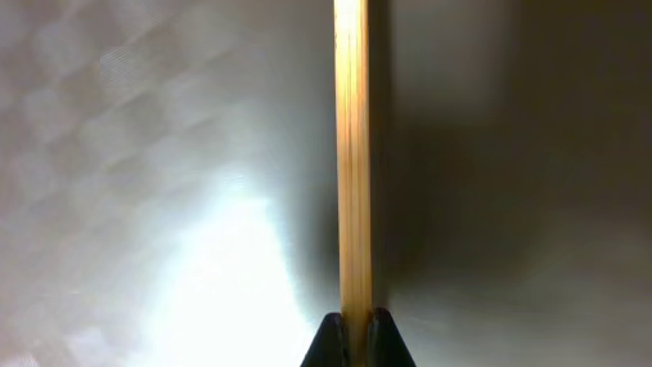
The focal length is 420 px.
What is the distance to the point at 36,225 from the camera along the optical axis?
12.2cm

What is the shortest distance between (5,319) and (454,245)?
0.442 ft

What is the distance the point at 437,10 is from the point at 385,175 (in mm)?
42

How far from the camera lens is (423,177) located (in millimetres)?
106

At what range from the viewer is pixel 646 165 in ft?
0.326

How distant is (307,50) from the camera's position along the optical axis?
105 millimetres

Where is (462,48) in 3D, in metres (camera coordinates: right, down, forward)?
(0.033, -0.033, 0.100)

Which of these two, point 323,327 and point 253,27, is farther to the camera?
point 253,27

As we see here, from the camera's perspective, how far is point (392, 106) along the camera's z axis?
10.4cm

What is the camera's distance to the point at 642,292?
0.342 ft

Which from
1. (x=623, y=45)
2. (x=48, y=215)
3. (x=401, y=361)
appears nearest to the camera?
(x=401, y=361)

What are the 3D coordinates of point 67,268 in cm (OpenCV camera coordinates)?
(-7.5, 2.5, 12.3)

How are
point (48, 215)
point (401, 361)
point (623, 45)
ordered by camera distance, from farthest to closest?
point (48, 215), point (623, 45), point (401, 361)

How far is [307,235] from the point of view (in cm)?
11.2

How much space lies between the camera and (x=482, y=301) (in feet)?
0.360

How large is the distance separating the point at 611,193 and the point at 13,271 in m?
0.167

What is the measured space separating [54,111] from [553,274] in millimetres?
140

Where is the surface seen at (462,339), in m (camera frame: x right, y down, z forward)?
(0.038, 0.043, 0.112)

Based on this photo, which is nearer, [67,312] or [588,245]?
[588,245]

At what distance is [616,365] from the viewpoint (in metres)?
0.108

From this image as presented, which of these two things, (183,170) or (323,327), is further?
(183,170)

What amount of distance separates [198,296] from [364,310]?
0.052 meters
